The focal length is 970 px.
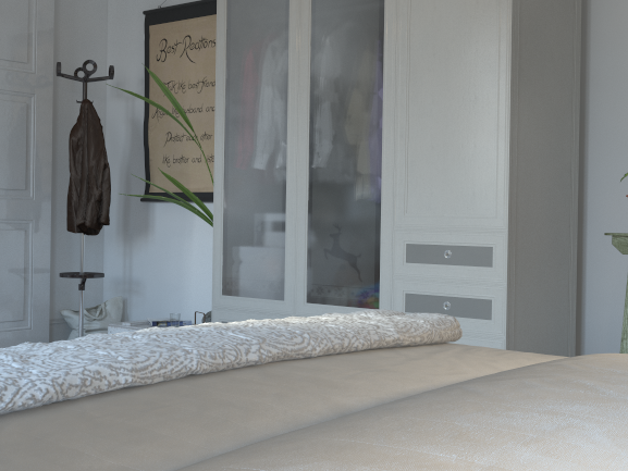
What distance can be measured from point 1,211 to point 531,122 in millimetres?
3001

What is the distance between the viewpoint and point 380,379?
1.56m

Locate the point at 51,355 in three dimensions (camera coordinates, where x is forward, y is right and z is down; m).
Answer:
(1.42, -0.39, 0.18)

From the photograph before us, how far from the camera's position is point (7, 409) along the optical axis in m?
1.22

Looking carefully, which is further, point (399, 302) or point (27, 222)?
point (27, 222)

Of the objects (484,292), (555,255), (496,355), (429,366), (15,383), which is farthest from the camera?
(555,255)

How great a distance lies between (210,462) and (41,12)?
491 cm

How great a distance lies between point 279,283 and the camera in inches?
257

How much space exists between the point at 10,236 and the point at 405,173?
8.41ft

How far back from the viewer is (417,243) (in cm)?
372

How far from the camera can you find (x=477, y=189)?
3.57m

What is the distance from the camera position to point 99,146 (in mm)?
5263

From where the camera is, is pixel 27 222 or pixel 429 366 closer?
pixel 429 366

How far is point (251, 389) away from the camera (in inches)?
55.8

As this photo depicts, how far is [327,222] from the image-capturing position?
6.30 metres

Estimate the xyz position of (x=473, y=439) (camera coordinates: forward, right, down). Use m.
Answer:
(0.96, 0.15, 0.20)

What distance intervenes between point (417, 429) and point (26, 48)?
15.8ft

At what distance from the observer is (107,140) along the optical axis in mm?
5911

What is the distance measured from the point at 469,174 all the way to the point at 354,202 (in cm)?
273

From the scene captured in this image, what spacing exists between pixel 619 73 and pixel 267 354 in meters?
2.85

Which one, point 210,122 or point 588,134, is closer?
point 588,134

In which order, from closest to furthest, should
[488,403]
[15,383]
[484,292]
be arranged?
[488,403] < [15,383] < [484,292]

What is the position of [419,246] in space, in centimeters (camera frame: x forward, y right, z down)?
(372, 40, 4)
